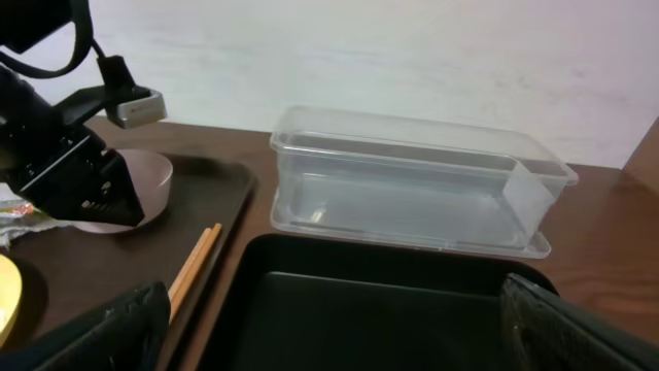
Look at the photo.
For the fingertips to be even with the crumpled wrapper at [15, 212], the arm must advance 21.2 centimetres.
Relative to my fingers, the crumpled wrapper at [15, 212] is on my left.
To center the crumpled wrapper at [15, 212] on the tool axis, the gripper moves 30.9 centimetres left and 9.1 centimetres down.
